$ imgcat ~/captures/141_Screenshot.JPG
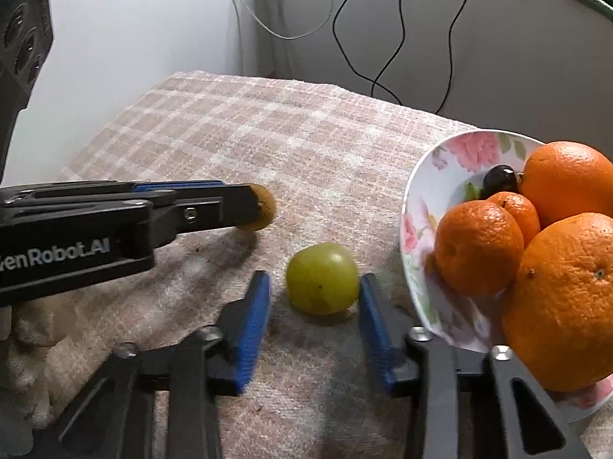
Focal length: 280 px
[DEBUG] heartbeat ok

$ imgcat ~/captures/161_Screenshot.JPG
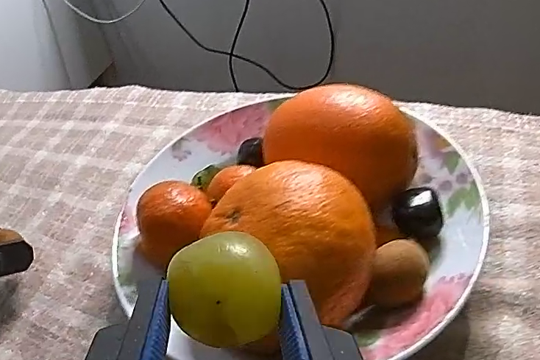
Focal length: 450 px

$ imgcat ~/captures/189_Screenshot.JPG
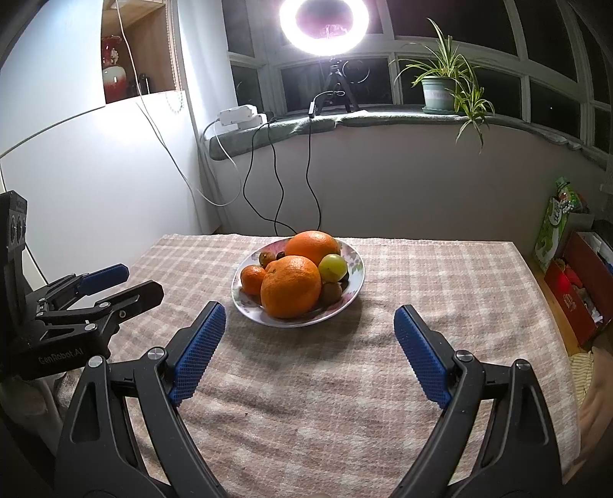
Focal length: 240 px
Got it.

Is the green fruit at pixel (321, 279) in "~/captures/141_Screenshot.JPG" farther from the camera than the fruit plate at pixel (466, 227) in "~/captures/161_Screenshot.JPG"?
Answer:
Nope.
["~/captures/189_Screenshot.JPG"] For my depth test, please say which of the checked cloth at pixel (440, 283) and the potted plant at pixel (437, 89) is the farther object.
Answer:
The potted plant.
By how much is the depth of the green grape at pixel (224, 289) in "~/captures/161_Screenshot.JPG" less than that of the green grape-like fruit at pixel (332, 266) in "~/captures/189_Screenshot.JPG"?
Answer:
155 mm.
